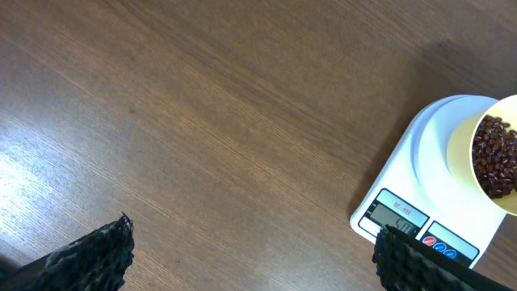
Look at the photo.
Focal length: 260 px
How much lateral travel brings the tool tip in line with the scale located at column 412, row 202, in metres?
Right 0.181 metres.
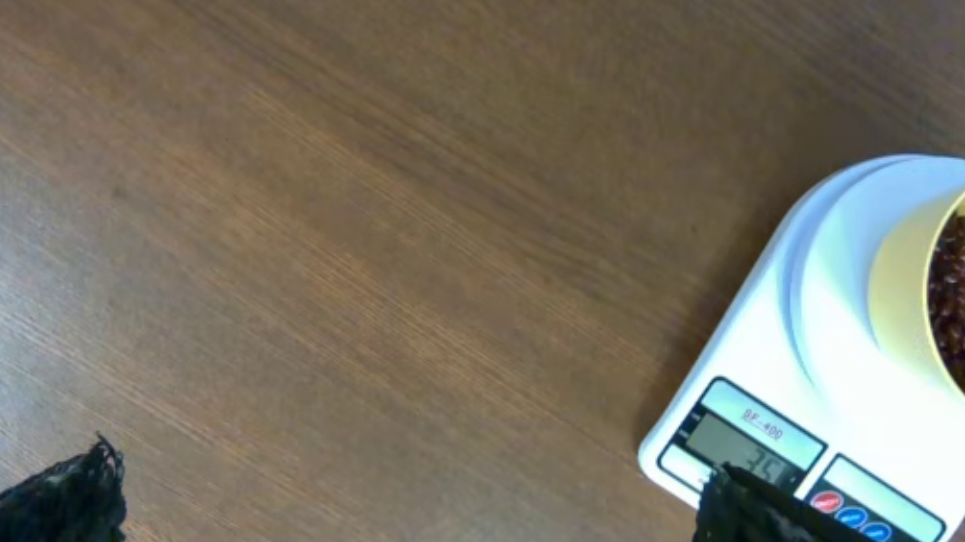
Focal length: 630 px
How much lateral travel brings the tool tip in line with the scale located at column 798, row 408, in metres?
Right 0.187 metres.
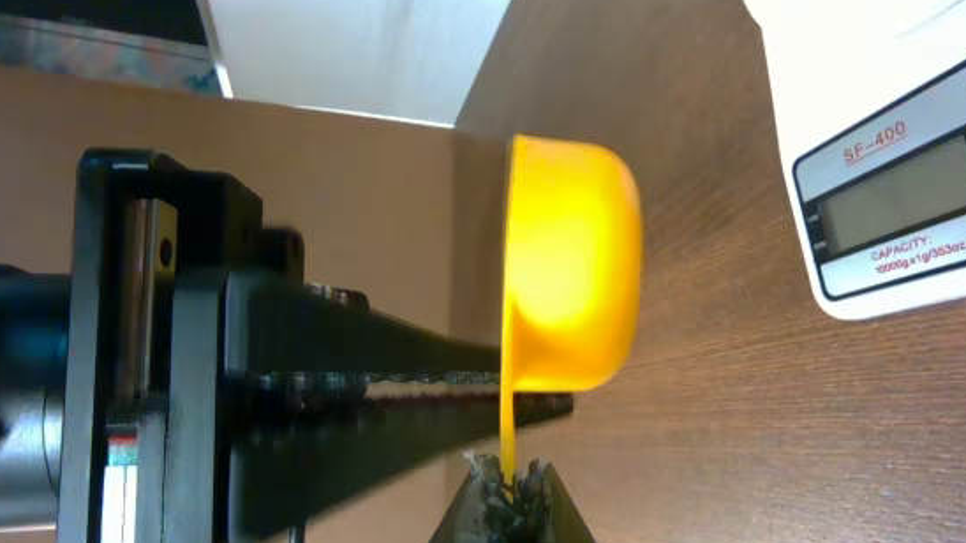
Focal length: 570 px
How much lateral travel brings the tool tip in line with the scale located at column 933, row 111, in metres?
Right 0.122 metres.
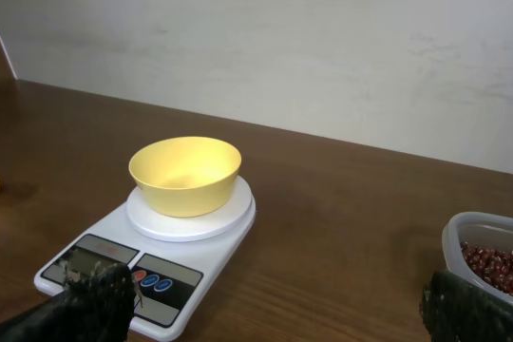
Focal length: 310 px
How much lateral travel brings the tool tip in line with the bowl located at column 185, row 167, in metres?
Left 0.127 metres.
